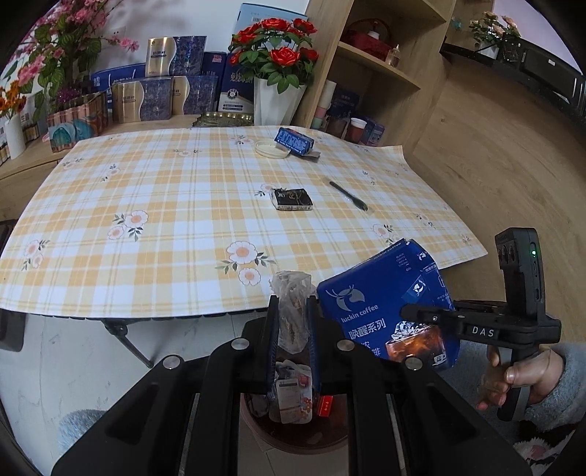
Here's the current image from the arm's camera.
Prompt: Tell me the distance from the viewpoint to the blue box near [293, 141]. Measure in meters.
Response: About 0.514 m

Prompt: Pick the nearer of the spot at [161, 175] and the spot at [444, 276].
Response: The spot at [161, 175]

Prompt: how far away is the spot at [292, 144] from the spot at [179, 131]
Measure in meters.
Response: About 0.318 m

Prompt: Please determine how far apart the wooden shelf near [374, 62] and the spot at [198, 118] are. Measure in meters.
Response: About 0.652 m

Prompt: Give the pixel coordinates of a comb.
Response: Not in this picture

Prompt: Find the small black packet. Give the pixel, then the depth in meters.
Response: [291, 198], 0.371 m

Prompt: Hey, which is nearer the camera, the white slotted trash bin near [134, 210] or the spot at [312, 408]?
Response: Not visible

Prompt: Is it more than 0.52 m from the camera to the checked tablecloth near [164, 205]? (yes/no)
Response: No

